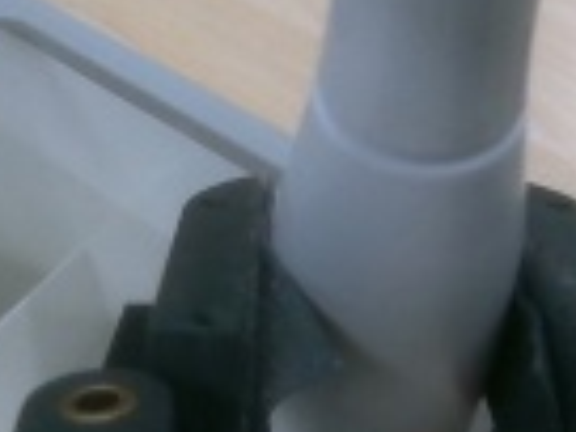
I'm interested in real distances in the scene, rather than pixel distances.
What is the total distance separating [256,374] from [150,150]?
8.5 centimetres

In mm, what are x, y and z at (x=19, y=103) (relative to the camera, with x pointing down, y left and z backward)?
(-20, 49, -166)

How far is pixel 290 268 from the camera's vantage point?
0.298 feet

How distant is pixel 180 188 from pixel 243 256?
76mm

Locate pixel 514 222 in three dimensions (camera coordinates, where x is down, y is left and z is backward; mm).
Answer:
(1, -21, -86)

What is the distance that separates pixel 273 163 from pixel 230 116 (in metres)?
0.011

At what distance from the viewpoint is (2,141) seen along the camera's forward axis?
174 millimetres

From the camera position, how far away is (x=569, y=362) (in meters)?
0.079

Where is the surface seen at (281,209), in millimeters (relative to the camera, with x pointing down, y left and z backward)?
(-1, 1, -90)

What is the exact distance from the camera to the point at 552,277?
84 millimetres

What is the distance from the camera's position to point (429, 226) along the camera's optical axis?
0.267 ft

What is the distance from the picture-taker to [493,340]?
0.092 meters

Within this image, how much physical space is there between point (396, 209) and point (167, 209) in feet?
0.311

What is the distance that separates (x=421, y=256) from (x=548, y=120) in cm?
21.7

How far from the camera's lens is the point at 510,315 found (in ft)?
0.298

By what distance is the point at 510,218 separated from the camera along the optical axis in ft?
0.280

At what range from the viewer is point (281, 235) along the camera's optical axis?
9.1cm
